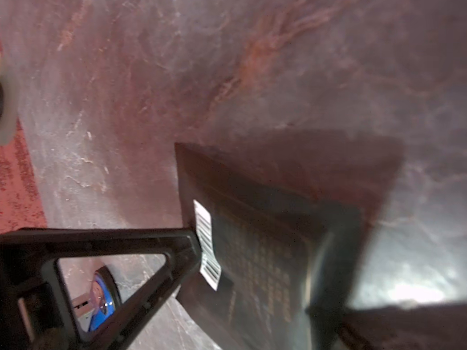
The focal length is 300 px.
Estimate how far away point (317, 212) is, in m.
0.089
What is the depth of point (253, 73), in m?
0.096
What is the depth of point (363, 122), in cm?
7.4
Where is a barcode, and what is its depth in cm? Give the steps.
Position in the image: (209, 267)
Opposite edges: (204, 207), (212, 287)
Size in the image = √((212 - 204)² + (287 - 207)²) = 80 px
Actual size ≈ 3.5 cm
Distance from the camera = focal length · actual size / size in the image = 300 · 3.5 / 80 = 13.1 cm
